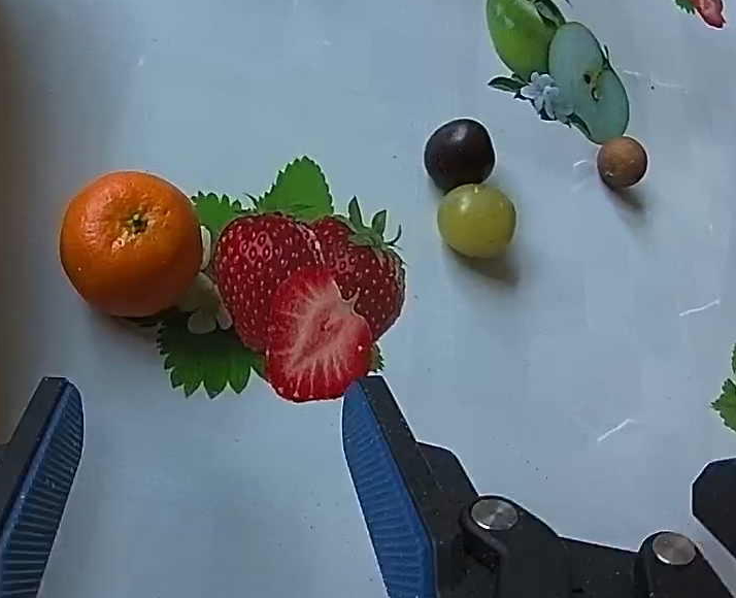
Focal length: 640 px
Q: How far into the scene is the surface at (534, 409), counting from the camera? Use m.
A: 0.208 m
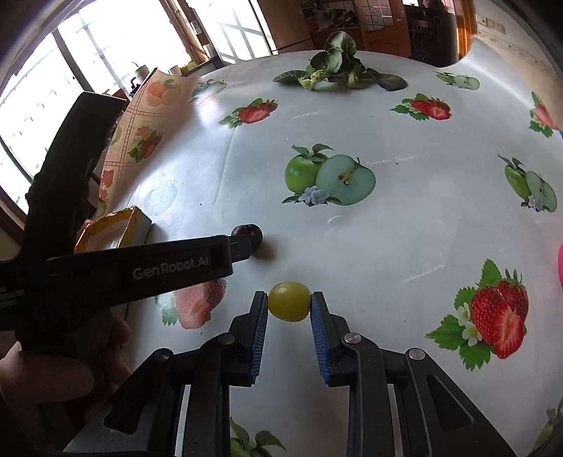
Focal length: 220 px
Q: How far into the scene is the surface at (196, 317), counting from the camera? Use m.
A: 0.172 m
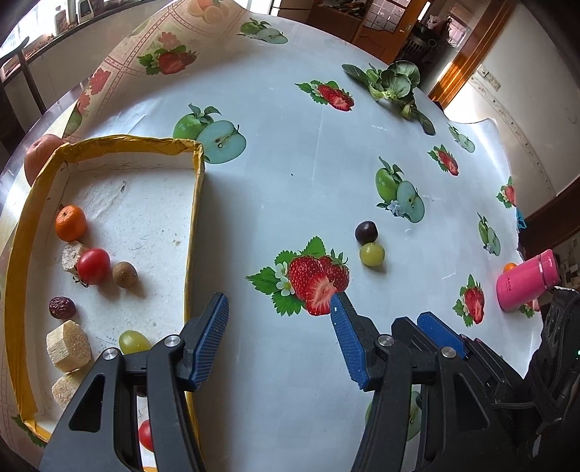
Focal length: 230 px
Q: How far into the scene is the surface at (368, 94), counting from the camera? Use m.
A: 0.320 m
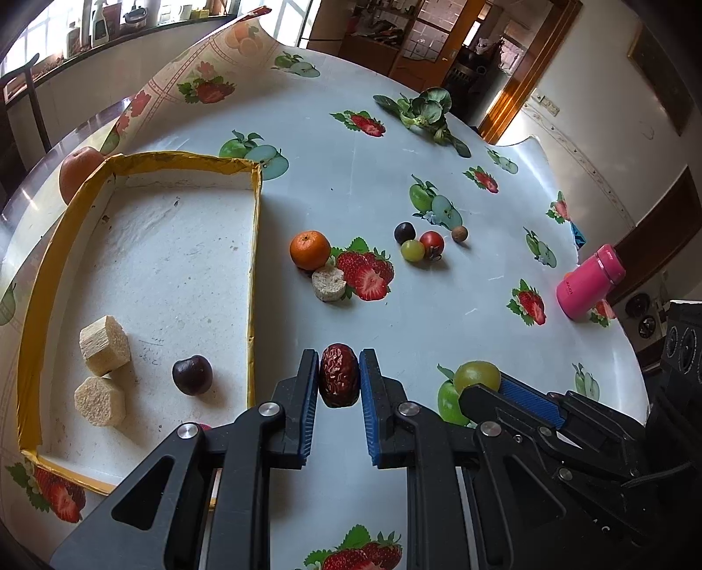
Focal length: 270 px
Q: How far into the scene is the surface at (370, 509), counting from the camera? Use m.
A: 0.147 m
